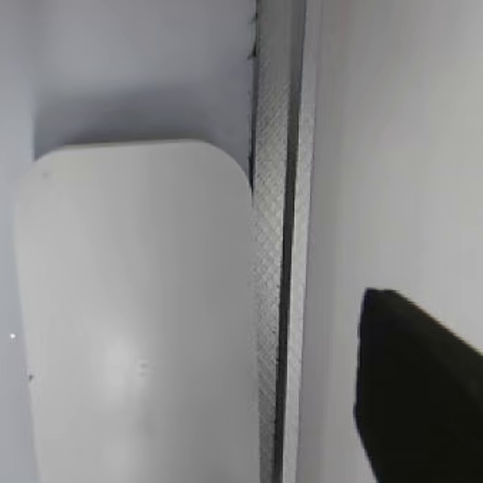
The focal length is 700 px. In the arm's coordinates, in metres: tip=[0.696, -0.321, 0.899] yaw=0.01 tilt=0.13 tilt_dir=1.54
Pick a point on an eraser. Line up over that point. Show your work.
Eraser: at (135, 363)
Going straight down, the gripper lands at: (145, 194)
Error right in the picture ≈ -0.003 m
Error up in the picture ≈ -0.049 m
Picture right, in the arm's axes = (cos(yaw), sin(yaw)) = (cos(0.01), sin(0.01)) = (1.000, 0.010)
Picture up, in the arm's axes = (-sin(yaw), cos(yaw)) = (-0.010, 1.000)
Move = error right · picture right + error up · picture up = -0.003 · (1.000, 0.010) + (-0.049) · (-0.010, 1.000) = (-0.003, -0.049) m
New position = tip + move = (0.696, -0.321) + (-0.003, -0.049) = (0.693, -0.370) m
Distance to move = √((-0.003)² + (-0.049)²) = 0.049 m
Lined up already (within 0.02 m)? 0.049 ≥ 0.02, so no
